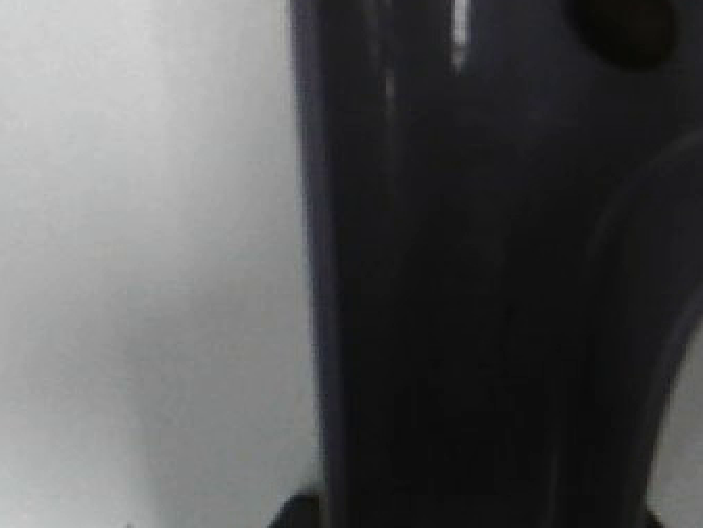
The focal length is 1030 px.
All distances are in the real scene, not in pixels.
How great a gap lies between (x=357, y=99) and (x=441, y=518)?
5.7cm

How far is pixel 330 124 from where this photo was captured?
0.385 feet

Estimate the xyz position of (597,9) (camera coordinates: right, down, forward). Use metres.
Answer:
(0.026, -0.027, 0.107)

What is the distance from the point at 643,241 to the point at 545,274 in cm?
1.2

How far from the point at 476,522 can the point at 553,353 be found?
0.03 m

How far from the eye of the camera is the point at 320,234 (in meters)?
0.12

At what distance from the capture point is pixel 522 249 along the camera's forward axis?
0.398 feet

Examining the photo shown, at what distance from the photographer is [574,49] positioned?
11.1 cm

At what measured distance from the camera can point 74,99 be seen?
0.384 feet

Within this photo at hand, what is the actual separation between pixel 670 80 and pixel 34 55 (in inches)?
2.71

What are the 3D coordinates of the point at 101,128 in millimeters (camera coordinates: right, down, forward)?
(-27, -15, 118)

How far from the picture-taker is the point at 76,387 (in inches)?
5.26

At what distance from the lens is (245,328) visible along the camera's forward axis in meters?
0.13

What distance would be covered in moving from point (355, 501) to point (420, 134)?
51 mm

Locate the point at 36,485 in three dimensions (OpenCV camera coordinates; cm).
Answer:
(-4.1, 2.9, 14.1)

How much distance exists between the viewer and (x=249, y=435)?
0.14 metres

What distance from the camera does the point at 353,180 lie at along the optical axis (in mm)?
120
